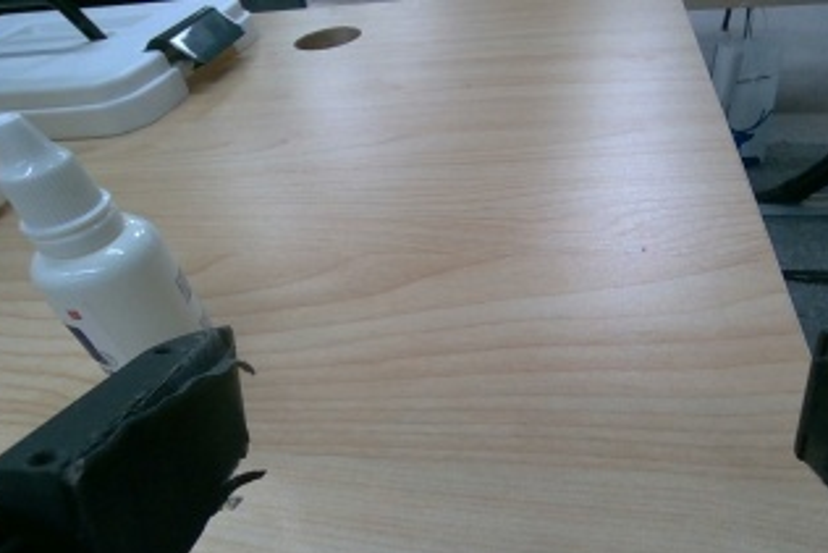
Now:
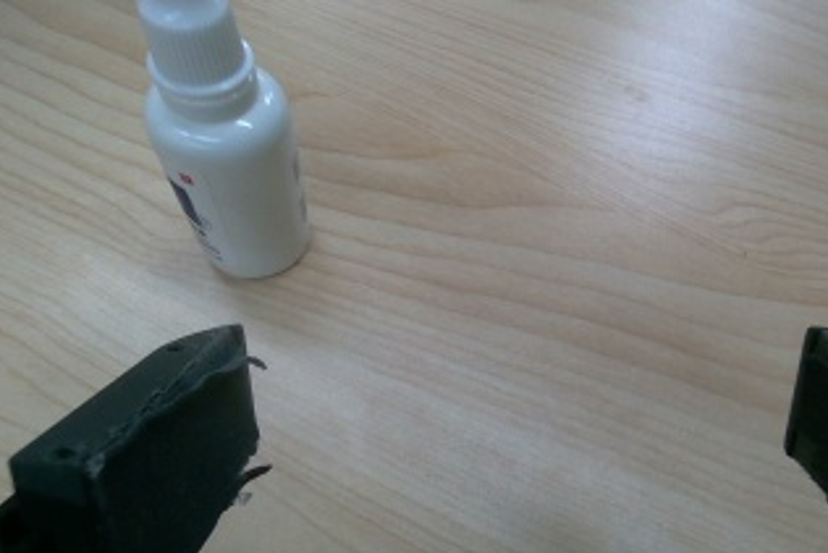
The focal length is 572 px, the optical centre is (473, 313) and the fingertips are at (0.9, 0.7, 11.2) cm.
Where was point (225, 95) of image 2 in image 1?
[87, 226]
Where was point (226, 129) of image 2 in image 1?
[98, 258]
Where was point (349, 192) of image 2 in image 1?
[262, 317]
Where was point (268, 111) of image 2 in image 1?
[137, 237]
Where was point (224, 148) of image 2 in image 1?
[99, 274]
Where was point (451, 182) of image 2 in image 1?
[355, 280]
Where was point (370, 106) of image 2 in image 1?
[275, 249]
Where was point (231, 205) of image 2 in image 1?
[124, 330]
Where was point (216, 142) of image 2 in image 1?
[92, 272]
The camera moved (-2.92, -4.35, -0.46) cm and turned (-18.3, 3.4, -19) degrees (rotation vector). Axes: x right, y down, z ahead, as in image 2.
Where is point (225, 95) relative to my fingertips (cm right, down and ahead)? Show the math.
Same point in image 1: (87, 226)
Lens distortion: small
With the camera's turn undone = (87, 226) rotated by (18.3, -3.4, 19) degrees = (64, -145)
Disparity in y = -145 - 95 = -240 px
Pixels from centre = -145 - 313 = -458 px
Depth = (focal length * move down - pixels from centre * move ahead) / disparity = (572 * (-4.35) - (-458) * (-0.46)) / (-240) = (-2488.2 - 210.68) / (-240) = -2698.88 / (-240) = 11.2 cm
Right of the camera = (x - centre x) * depth / focal length = (225 - 473) * 11.2 / 572 = -4.9 cm
Down from the camera = (y - centre y) * depth / focal length = (95 - 313) * 11.2 / 572 = -4.3 cm
Offset = (right, down, depth) - fingertips = (-4.9, -4.3, 11.2) - (0.9, 0.7, 11.2) = (-5.8, -5.0, 0.0) cm
Between the fingers? no
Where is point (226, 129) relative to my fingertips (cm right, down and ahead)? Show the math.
Same point in image 1: (98, 258)
Lens distortion: small
With the camera's turn undone = (98, 258) rotated by (18.3, -3.4, 19) degrees = (73, -97)
Disparity in y = -97 - 129 = -226 px
Pixels from centre = -97 - 313 = -410 px
Depth = (focal length * move down - pixels from centre * move ahead) / disparity = (572 * (-4.35) - (-410) * (-0.46)) / (-226) = (-2488.2 - 188.6) / (-226) = -2676.8 / (-226) = 11.8 cm
Right of the camera = (x - centre x) * depth / focal length = (226 - 473) * 11.8 / 572 = -5.1 cm
Down from the camera = (y - centre y) * depth / focal length = (129 - 313) * 11.8 / 572 = -3.8 cm
Offset = (right, down, depth) - fingertips = (-5.1, -3.8, 11.8) - (0.9, 0.7, 11.2) = (-6.0, -4.5, 0.6) cm
Between the fingers? no
